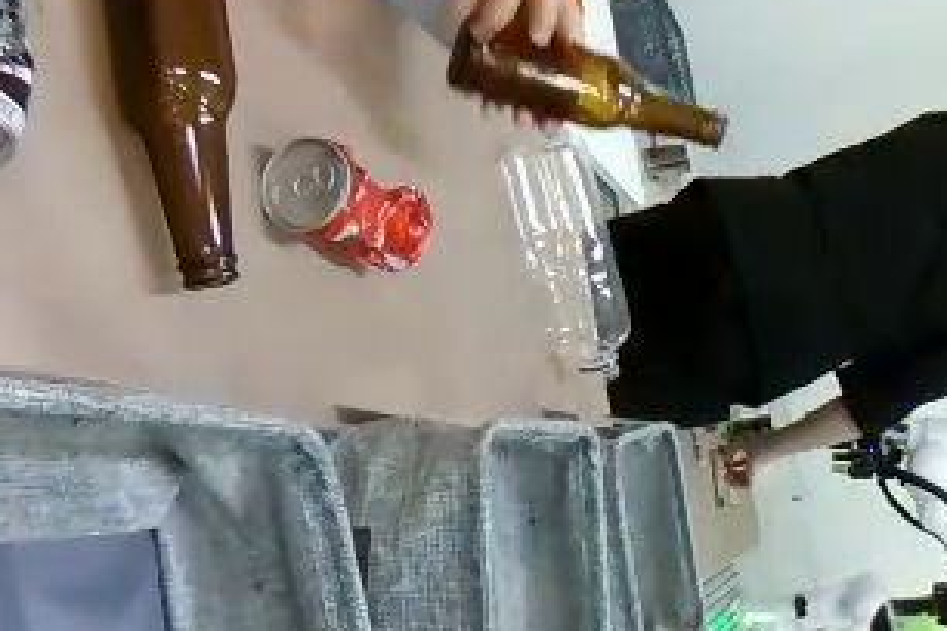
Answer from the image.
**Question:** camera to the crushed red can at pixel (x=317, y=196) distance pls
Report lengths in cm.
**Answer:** 58.2 centimetres

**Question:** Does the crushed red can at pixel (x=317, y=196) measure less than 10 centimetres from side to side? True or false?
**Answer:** True

